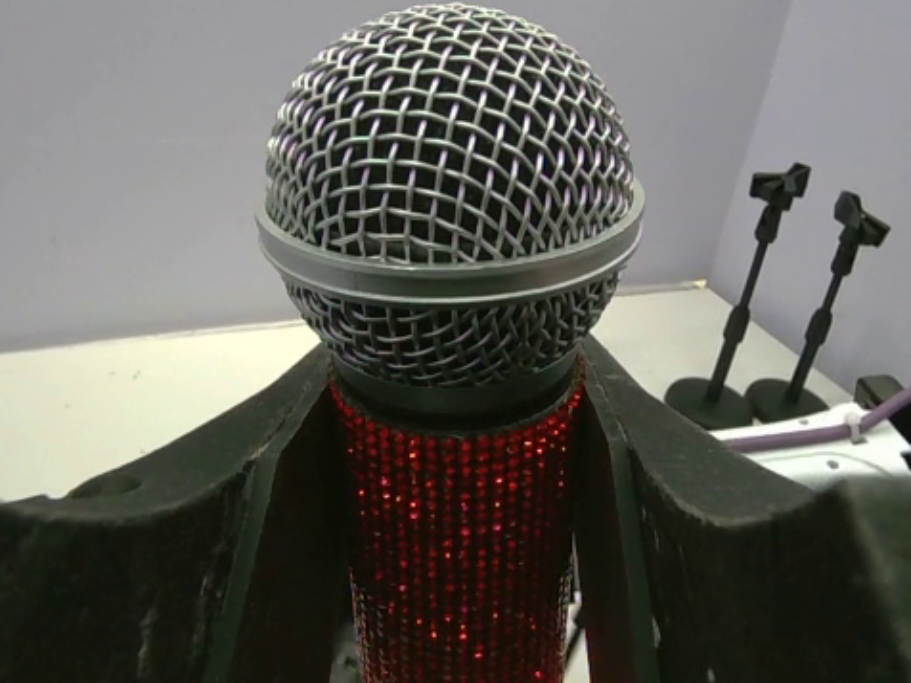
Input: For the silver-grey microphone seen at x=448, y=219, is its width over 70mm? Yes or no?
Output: no
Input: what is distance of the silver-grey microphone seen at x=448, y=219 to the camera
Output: Roughly 8.3cm from the viewpoint.
